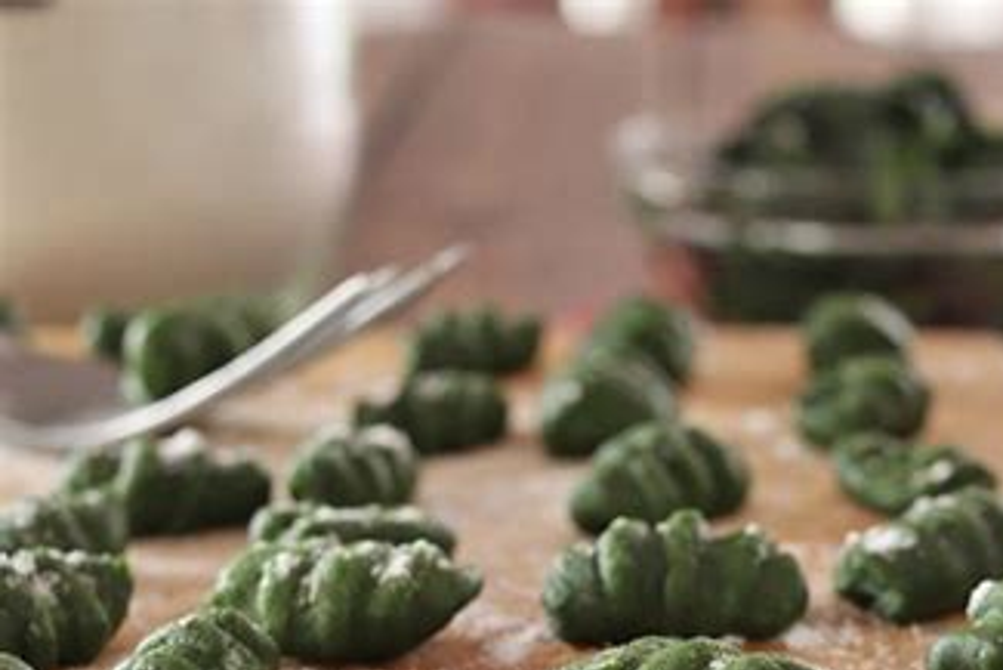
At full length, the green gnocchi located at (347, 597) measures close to 0.039 m.
